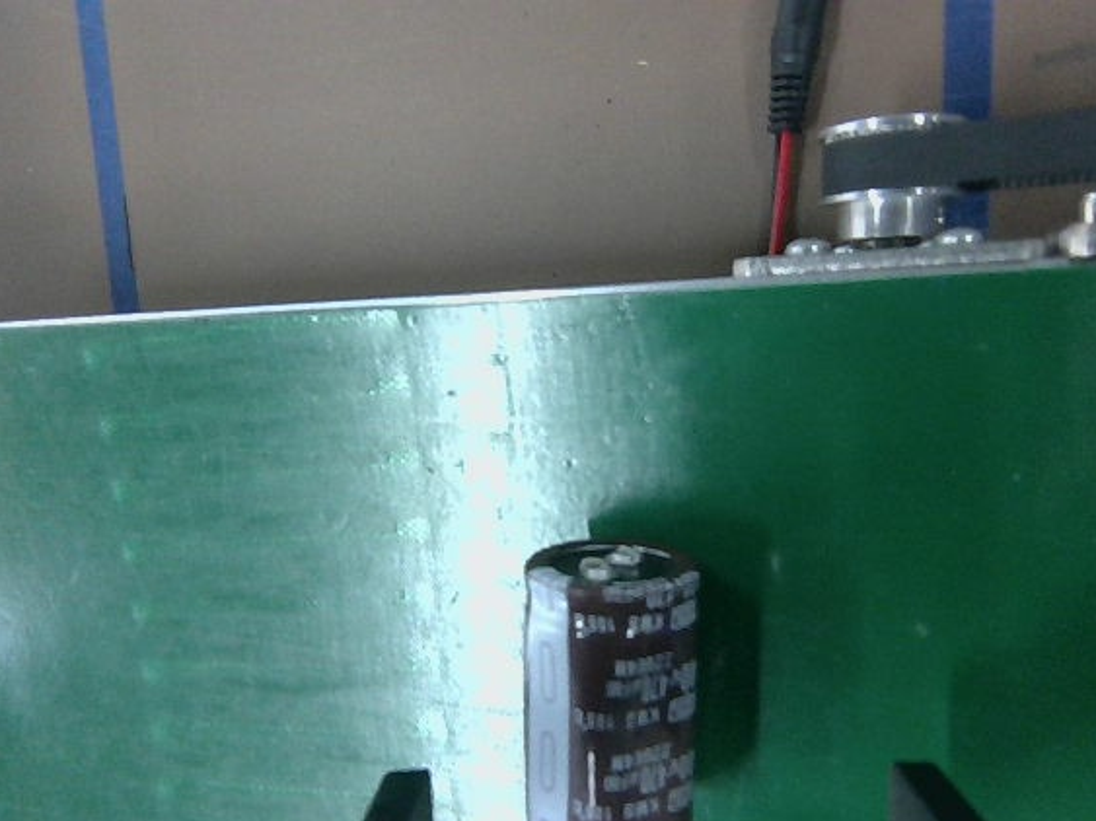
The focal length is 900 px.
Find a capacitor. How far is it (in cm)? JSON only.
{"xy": [612, 607], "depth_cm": 14.5}
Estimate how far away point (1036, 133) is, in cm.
15.3
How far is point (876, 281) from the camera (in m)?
0.149
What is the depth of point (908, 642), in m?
0.160
